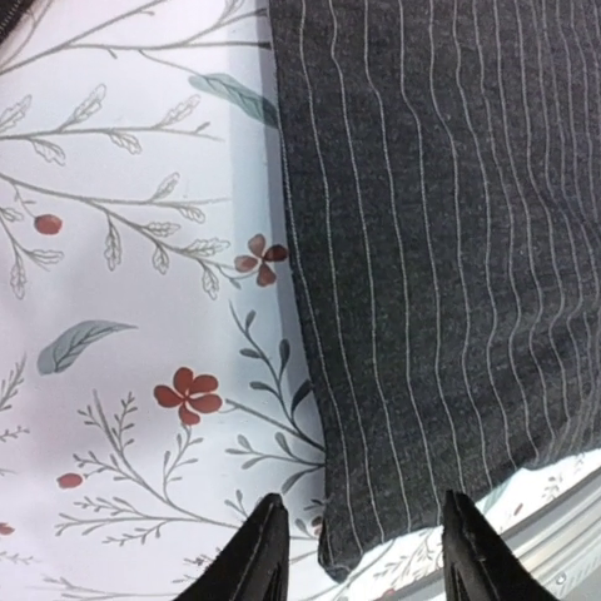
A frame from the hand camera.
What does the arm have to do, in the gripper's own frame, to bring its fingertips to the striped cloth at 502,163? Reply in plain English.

Using the gripper's own axes, the move from the fingertips to the striped cloth at 502,163 is 5.0 cm right, 6.8 cm up and 9.0 cm forward.

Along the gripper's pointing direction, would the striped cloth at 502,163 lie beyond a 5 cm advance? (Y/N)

Y

